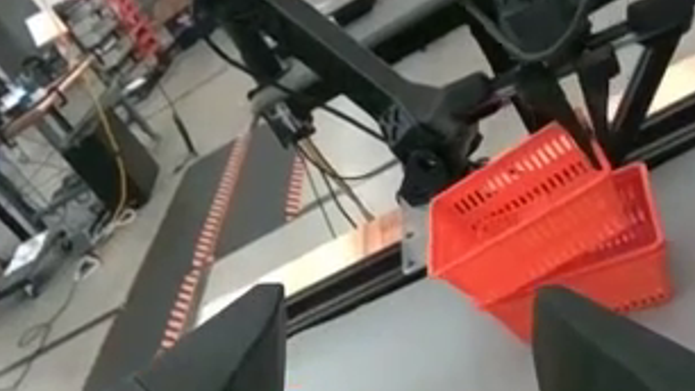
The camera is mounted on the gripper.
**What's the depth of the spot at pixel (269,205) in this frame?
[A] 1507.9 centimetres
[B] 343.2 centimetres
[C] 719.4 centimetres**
B

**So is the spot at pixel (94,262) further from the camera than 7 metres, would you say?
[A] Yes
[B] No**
B

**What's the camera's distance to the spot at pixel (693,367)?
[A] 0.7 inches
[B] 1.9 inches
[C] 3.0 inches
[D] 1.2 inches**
C

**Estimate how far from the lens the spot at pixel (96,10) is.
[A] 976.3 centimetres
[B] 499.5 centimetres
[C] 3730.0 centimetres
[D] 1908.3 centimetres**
B

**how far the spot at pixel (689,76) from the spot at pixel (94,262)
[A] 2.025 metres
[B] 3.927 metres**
B

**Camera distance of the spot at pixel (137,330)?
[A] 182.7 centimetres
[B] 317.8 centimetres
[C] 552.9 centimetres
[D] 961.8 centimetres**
B

